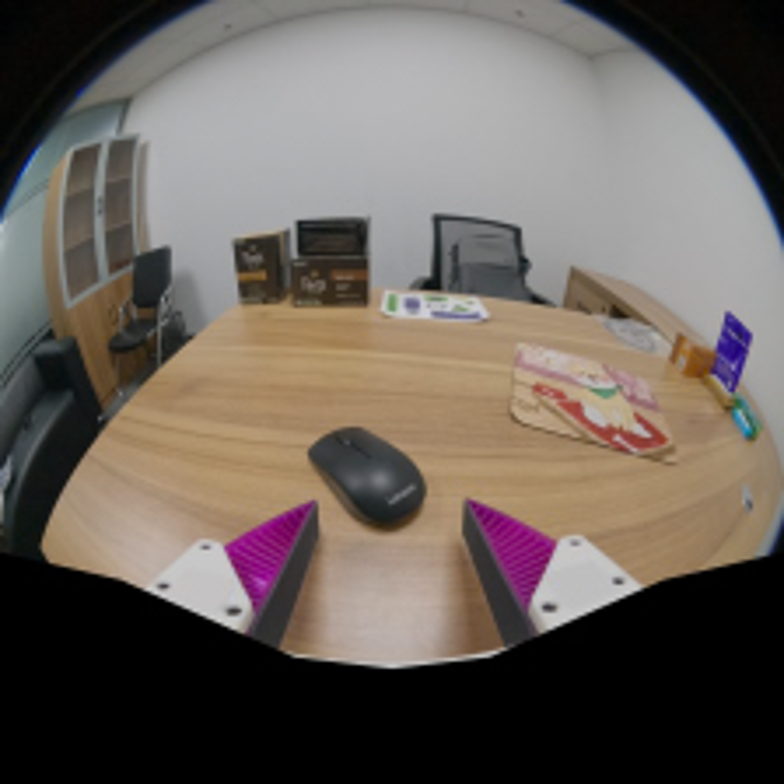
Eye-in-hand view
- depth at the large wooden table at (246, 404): 32.2 centimeters
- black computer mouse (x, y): (365, 474)
